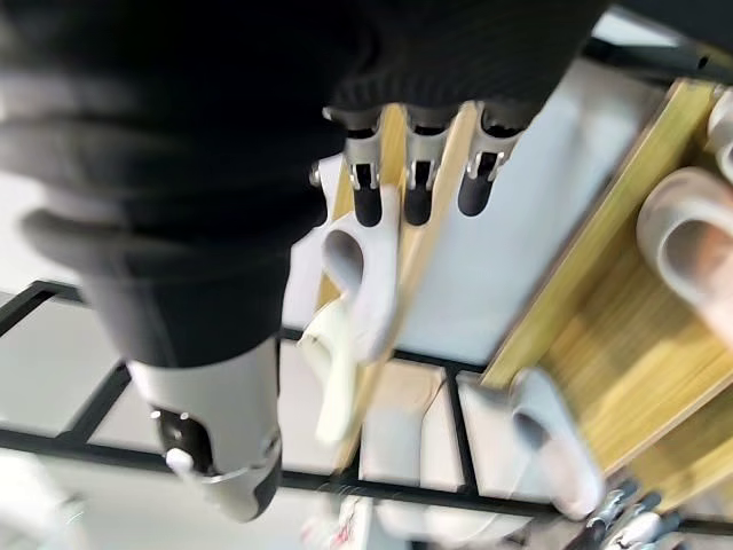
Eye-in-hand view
Prompt: What's the depth to point column 369, row 242? I need it in millimetres.
Response: 330 mm

Prompt: Point column 619, row 414 is how far from point column 641, row 429? I need it in millimetres.
Response: 34 mm

Prompt: In this picture, how far from the camera is point column 586, row 415? I need it in millimetres.
Response: 512 mm

